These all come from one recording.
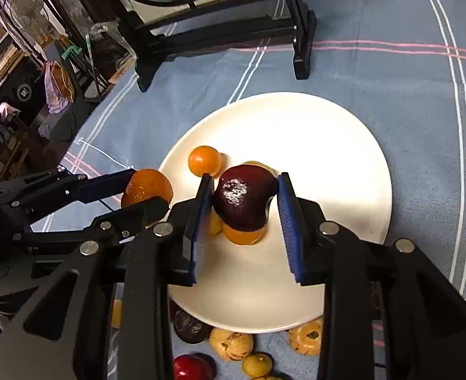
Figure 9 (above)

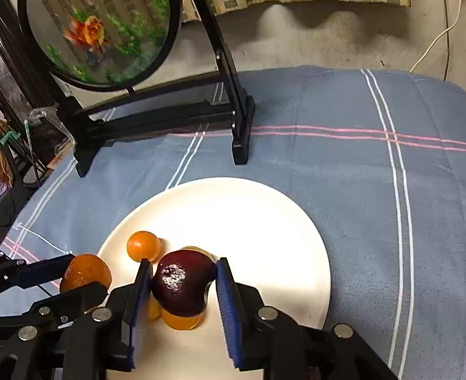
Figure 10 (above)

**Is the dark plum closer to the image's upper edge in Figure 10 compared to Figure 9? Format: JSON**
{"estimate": "no"}

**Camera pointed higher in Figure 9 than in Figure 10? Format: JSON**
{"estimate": "no"}

